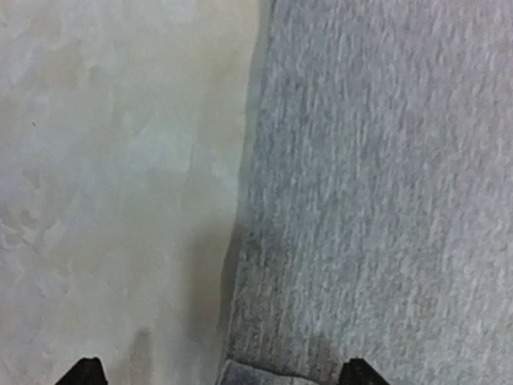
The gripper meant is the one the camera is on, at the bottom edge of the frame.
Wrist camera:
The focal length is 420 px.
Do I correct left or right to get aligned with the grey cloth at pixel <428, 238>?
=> Right.
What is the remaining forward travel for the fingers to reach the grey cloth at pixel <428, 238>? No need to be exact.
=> Around 5 cm.
